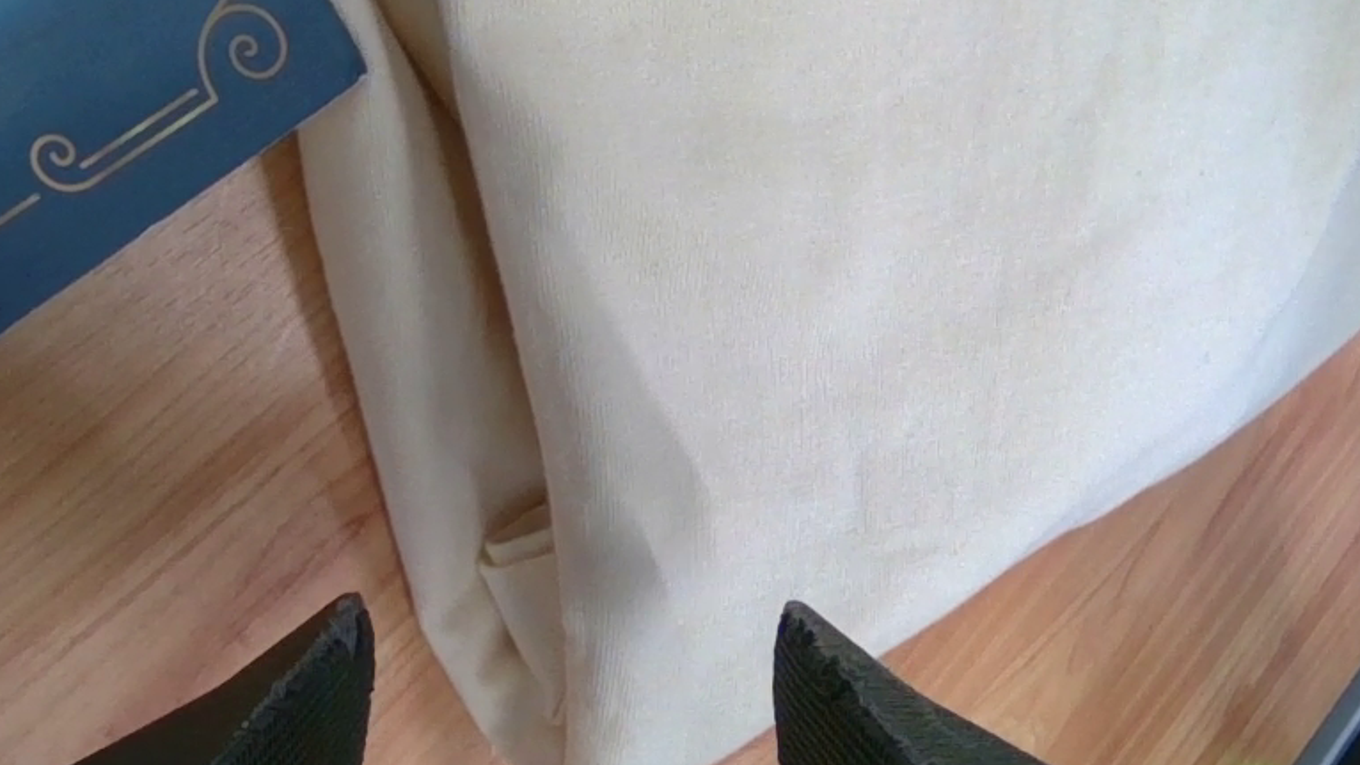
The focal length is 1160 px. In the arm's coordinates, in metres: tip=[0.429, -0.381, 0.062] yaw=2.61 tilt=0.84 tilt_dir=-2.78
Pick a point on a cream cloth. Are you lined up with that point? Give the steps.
Cream cloth: pixel (973, 119)
Going straight down, the gripper lands at: (439, 553)
Error right in the picture ~ 0.083 m
Error up in the picture ~ 0.066 m
Picture right, in the arm's axes = (cos(yaw), sin(yaw)) = (cos(2.61), sin(2.61)) = (-0.862, 0.507)
Picture up, in the arm's axes = (-sin(yaw), cos(yaw)) = (-0.507, -0.862)
Move = error right * picture right + error up * picture up = 0.083 * (-0.862, 0.507) + 0.066 * (-0.507, -0.862) = (-0.105, -0.015) m
Goal = tip + move = (0.429, -0.381) + (-0.105, -0.015) = (0.324, -0.396) m
Distance to move = sqrt((-0.105)**2 + (-0.015)**2) = 0.106 m
Lined up (within 0.02 m)? 0.106 >= 0.02, so no
